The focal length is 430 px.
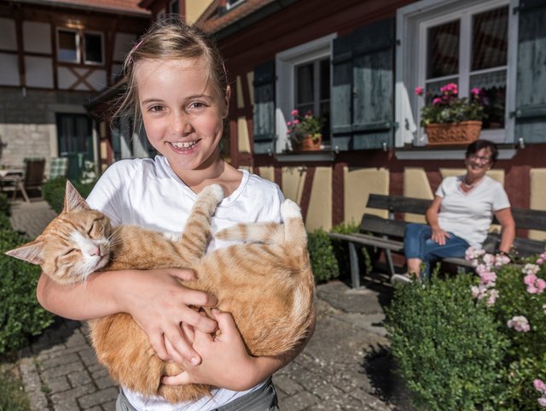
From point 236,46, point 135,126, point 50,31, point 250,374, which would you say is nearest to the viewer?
point 250,374

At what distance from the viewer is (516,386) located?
2773 mm

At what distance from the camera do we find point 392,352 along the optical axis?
3305mm

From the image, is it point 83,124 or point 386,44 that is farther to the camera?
point 83,124

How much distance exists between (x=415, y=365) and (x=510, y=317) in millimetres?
745

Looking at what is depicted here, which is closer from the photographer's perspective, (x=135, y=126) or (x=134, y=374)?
(x=134, y=374)

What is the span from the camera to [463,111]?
5.49 meters

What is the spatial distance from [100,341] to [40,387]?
326 cm

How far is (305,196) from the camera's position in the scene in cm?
830

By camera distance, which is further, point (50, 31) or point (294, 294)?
point (50, 31)

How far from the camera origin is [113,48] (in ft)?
63.1

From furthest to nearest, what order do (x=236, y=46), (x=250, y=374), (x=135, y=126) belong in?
(x=236, y=46)
(x=135, y=126)
(x=250, y=374)

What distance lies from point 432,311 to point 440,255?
201cm

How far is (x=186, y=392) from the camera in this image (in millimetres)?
1239

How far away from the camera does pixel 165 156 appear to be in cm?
145

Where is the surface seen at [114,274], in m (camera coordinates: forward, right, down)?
(1.19, -0.44, 0.19)

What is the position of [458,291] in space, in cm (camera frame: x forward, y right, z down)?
(323, 141, 65)

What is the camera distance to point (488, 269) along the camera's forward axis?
3.38 m

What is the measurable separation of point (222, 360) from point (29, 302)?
13.4 ft

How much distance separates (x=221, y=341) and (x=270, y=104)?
25.9ft

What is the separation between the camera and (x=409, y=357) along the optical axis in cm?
316

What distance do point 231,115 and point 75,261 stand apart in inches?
367

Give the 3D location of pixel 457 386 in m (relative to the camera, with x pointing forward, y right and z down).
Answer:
(2.81, 1.22, 1.19)
